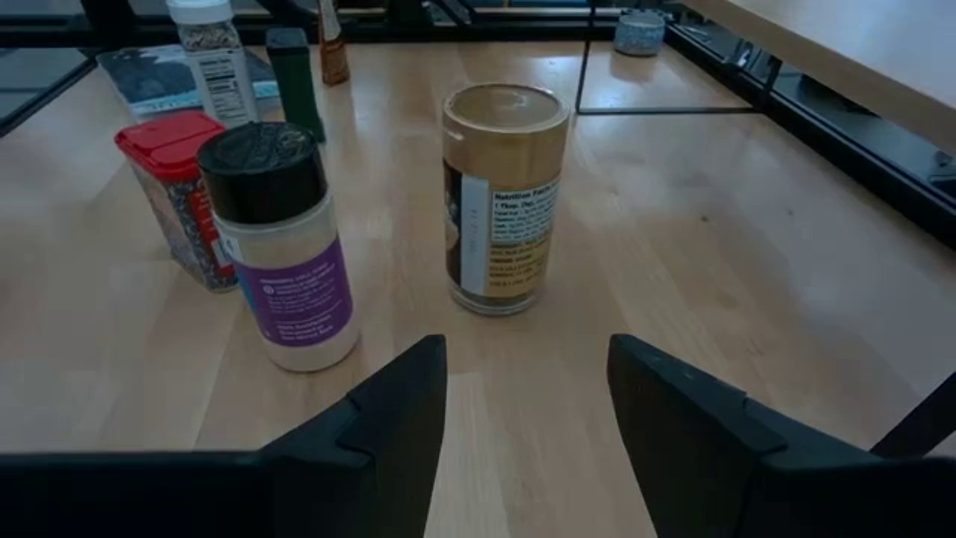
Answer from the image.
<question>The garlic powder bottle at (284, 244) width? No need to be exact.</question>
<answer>Close to 4 cm.</answer>
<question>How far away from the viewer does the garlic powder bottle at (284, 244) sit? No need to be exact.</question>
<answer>19 cm or so.</answer>
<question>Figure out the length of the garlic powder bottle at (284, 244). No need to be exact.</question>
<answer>It comes to about 12 cm.</answer>
